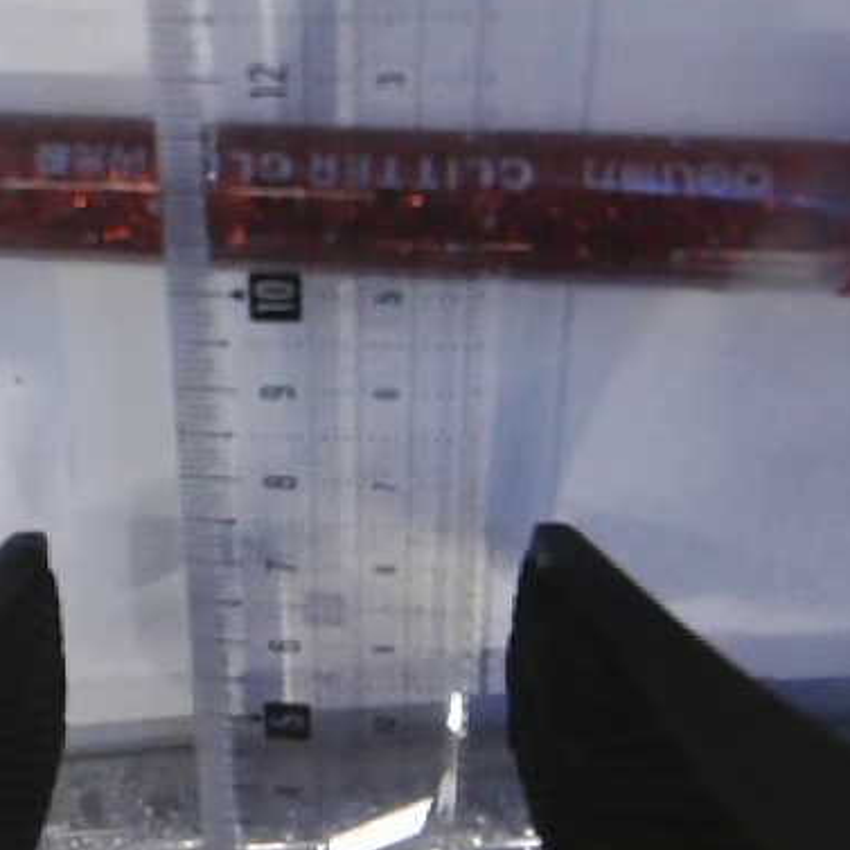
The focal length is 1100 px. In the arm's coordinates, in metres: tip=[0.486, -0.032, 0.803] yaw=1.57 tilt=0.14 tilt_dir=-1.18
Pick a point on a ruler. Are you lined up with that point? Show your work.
Ruler: at (321, 395)
Where the gripper would land: (281, 550)
Offset right in the picture ≈ 0.004 m
Offset up in the picture ≈ 0.017 m
Picture right, in the arm's axes = (cos(yaw), sin(yaw)) = (cos(1.57), sin(1.57)) = (0.001, 1.000)
Picture up, in the arm's axes = (-sin(yaw), cos(yaw)) = (-1.000, 0.001)
Move = offset right * picture right + offset up * picture up = 0.004 * (0.001, 1.000) + 0.017 * (-1.000, 0.001) = (-0.017, 0.004) m
New position = tip + move = (0.486, -0.032) + (-0.017, 0.004) = (0.469, -0.028) m
Length of the move = sqrt((-0.017)^2 + 0.004^2) = 0.017 m
Lined up (within 0.02 m)? 0.017 < 0.02, so yes
